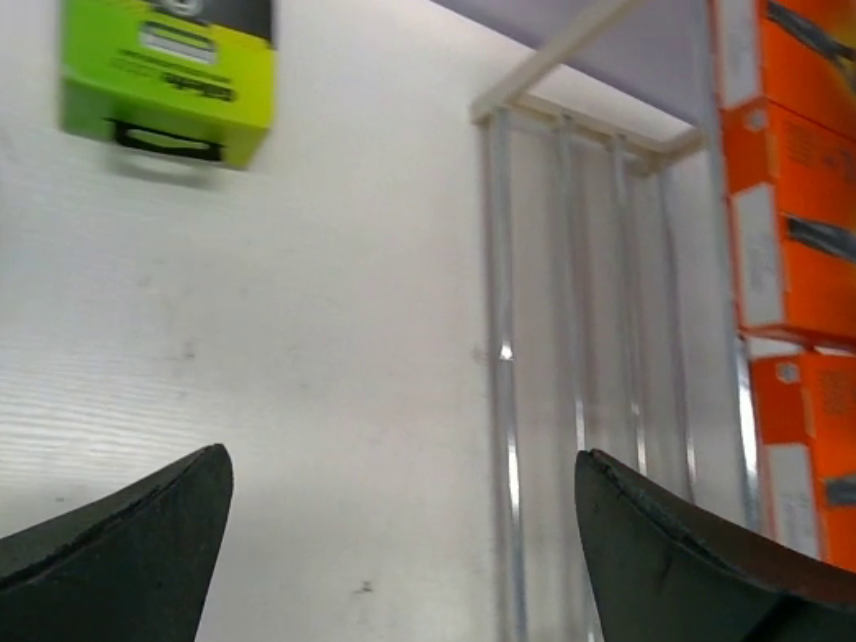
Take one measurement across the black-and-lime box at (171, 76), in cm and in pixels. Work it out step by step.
Real size ~ 9.8 cm
Opposite edges: (63, 76), (274, 76)
Size in the image = 274 - 63 = 211 px
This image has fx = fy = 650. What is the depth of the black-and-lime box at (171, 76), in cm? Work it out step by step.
Distance = focal length * real size / size in the image = 650 * 9.8 / 211 = 30.2 cm
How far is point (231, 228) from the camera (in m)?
0.368
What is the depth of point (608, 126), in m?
0.497
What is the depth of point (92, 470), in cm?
31.6
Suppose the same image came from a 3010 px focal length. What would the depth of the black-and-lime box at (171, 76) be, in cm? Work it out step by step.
Distance = focal length * real size / size in the image = 3010 * 9.8 / 211 = 139.8 cm
